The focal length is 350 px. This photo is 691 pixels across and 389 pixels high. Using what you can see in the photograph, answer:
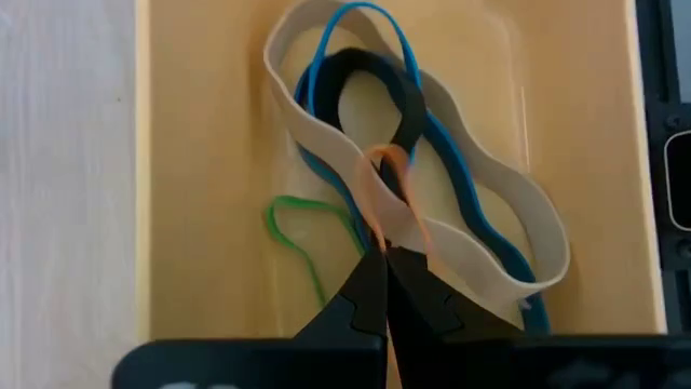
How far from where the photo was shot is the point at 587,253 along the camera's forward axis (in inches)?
4.82

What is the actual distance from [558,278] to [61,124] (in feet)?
0.67

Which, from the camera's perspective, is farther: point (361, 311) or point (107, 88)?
point (107, 88)

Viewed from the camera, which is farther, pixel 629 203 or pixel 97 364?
pixel 97 364

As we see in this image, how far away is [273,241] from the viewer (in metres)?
0.14

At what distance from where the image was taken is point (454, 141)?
14.9 cm

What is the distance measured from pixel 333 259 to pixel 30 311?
0.399 ft

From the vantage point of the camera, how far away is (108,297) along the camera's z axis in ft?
0.46

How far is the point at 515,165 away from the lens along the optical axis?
0.496ft

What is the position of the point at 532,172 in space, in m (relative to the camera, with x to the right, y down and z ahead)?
(0.079, -0.011, 0.149)

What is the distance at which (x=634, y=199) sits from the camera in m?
0.11

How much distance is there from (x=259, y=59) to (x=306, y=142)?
44 millimetres

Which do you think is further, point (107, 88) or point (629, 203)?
point (107, 88)

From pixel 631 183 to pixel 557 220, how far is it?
0.099 ft

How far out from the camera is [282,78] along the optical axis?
149mm

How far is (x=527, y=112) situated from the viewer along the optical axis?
5.95 inches

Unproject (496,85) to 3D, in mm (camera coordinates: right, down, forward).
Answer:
(66, -50, 154)
